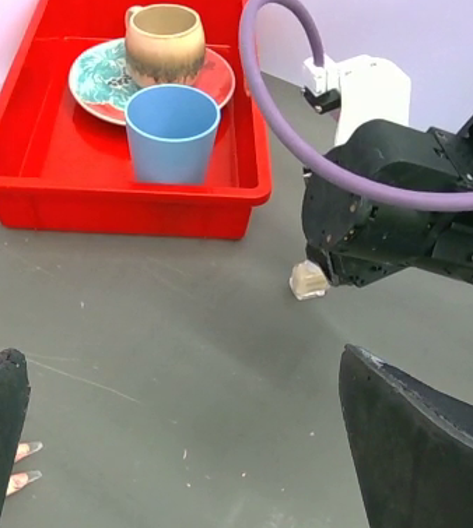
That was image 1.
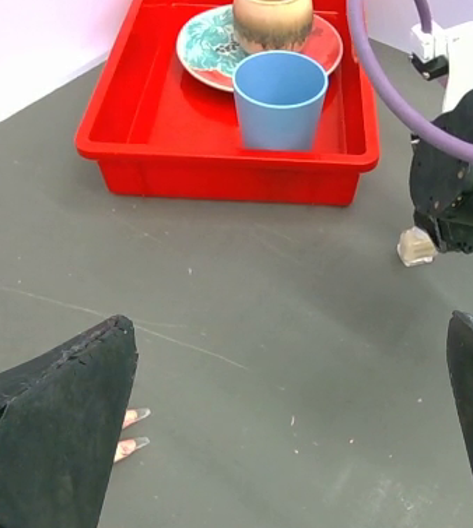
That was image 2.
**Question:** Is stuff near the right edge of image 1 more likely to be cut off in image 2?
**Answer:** yes

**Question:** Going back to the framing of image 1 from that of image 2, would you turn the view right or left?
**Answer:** right

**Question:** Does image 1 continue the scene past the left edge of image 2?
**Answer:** no

